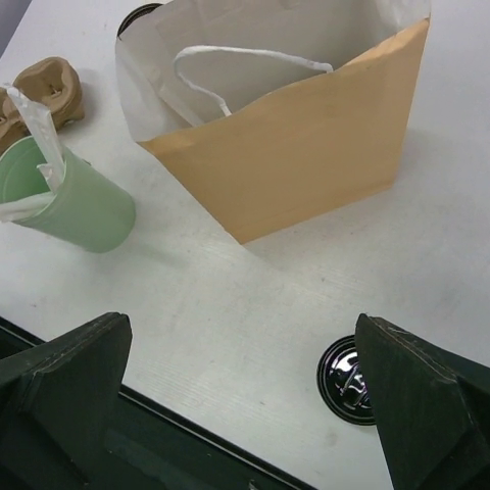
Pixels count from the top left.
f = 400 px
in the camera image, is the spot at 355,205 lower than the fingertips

no

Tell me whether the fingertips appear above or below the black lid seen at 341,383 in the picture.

above

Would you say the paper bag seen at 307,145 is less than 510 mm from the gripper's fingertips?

yes

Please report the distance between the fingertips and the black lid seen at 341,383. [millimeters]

327 mm

